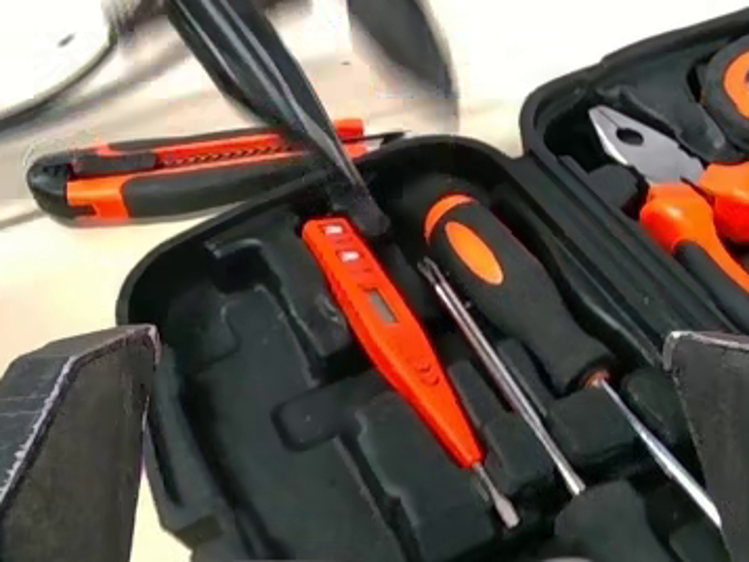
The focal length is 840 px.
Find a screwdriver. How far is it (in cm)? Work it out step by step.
Pixel: (380, 317)
Edges: (393, 386), (437, 357)
Apparent size = √((437 - 393)² + (386 - 357)²) = 53 px
True size ≈ 1.6 cm
Depth = focal length × true size / apparent size = 840 × 1.6 / 53 = 25.4 cm
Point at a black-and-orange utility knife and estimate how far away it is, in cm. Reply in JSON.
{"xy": [156, 177], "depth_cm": 32.2}
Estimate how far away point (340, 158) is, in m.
0.269
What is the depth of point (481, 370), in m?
0.244
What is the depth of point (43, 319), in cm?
30.1
